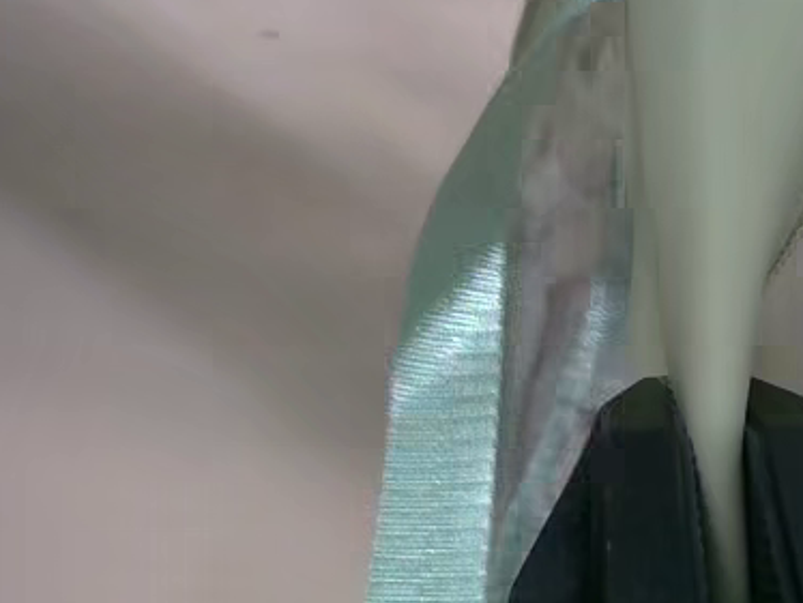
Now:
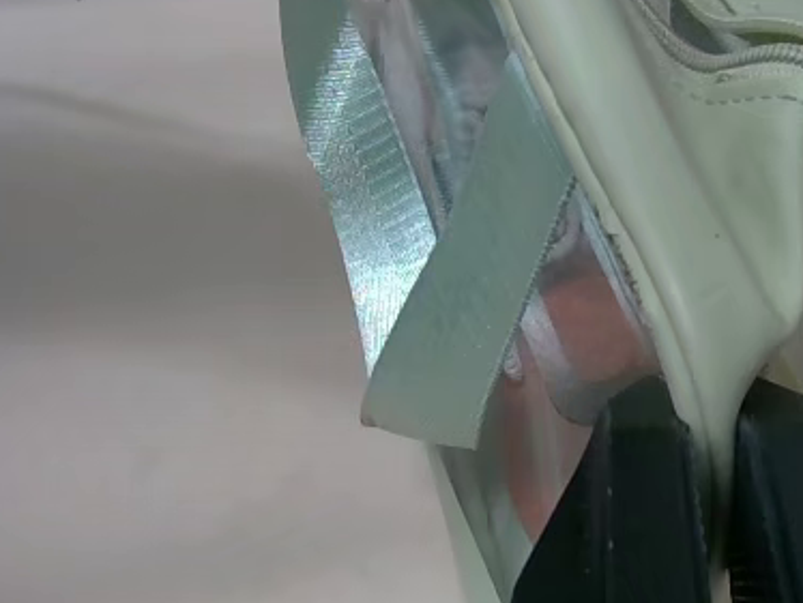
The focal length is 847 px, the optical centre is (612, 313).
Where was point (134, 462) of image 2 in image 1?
out of view
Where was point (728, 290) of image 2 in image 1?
moved
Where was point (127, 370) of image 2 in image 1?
[121, 518]
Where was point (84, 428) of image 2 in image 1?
[47, 577]
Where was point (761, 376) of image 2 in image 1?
on the gripper
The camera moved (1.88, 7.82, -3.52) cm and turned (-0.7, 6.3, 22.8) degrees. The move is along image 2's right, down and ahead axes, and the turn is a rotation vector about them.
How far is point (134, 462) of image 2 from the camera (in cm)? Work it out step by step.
Same point in image 1: out of view, so can't triangulate
Depth ≈ 20.8 cm
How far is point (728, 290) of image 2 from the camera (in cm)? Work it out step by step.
Same point in image 1: it moved, so can't triangulate
Depth ≈ 8.4 cm
